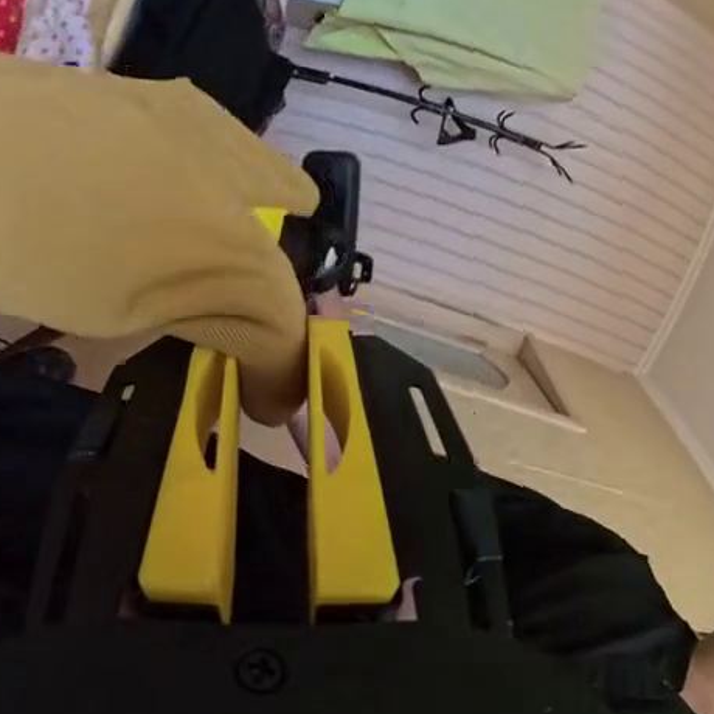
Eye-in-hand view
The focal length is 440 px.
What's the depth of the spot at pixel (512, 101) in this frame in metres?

Looks like 1.88 m.

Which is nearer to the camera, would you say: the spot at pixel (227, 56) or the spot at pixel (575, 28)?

The spot at pixel (227, 56) sits closer.

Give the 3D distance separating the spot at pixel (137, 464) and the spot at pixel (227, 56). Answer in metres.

They're about 0.63 m apart.

